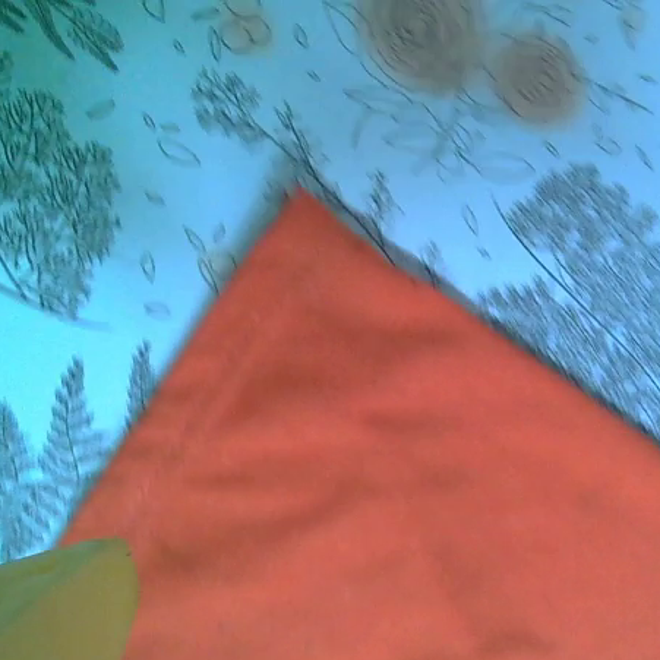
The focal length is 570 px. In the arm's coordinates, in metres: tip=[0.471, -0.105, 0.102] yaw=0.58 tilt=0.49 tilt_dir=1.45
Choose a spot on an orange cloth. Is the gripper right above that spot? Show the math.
Orange cloth: at (370, 508)
Where the gripper would land: (319, 444)
Gap right in the picture ~ 0.016 m
Gap up in the picture ~ -0.023 m
Picture right, in the arm's axes = (cos(yaw), sin(yaw)) = (cos(0.58), sin(0.58)) = (0.836, 0.548)
Picture up, in the arm's axes = (-sin(yaw), cos(yaw)) = (-0.548, 0.836)
Move = gap right * picture right + gap up * picture up = 0.016 * (0.836, 0.548) + (-0.023) * (-0.548, 0.836) = (0.026, -0.010) m
Target = tip + move = (0.471, -0.105) + (0.026, -0.010) = (0.497, -0.115) m
Distance to move = sqrt(0.026**2 + (-0.010)**2) = 0.028 m
Lined up (within 0.02 m)? 0.028 >= 0.02, so no
